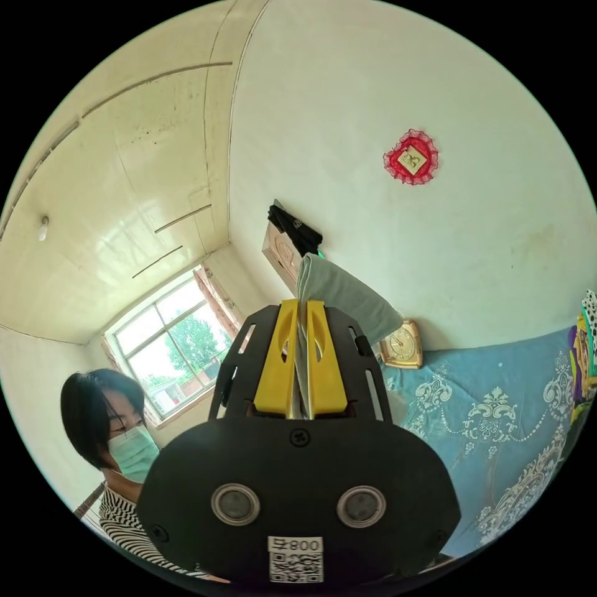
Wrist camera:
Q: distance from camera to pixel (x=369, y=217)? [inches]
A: 35.6 inches
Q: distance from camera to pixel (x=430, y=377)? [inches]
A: 34.6 inches
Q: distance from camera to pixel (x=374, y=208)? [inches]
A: 33.2 inches
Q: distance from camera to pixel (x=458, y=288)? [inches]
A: 27.8 inches
